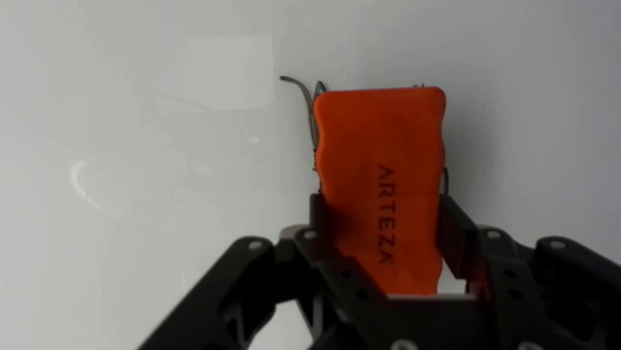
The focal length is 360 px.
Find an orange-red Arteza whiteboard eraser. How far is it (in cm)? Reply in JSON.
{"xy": [380, 151], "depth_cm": 14.9}
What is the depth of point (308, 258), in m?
0.110
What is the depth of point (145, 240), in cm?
20.1
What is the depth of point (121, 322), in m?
0.205
